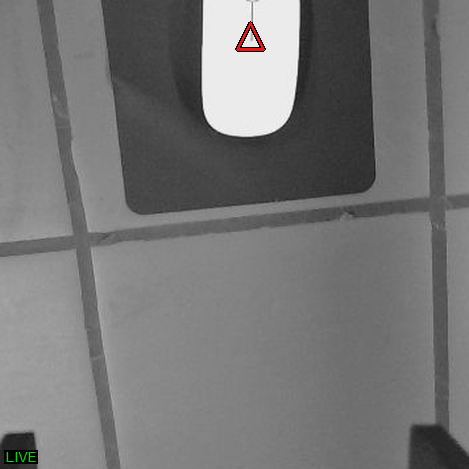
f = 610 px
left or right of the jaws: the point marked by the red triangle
right
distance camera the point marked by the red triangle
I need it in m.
0.358
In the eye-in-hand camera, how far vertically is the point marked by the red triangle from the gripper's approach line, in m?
up: 0.146
